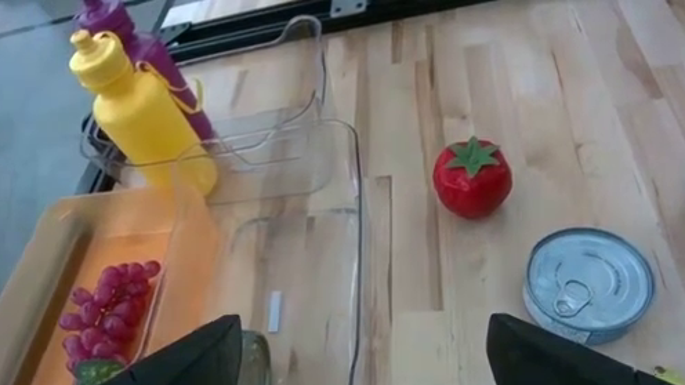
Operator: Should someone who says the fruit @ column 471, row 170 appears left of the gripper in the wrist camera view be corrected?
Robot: yes
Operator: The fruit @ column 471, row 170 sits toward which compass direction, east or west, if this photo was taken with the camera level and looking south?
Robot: west
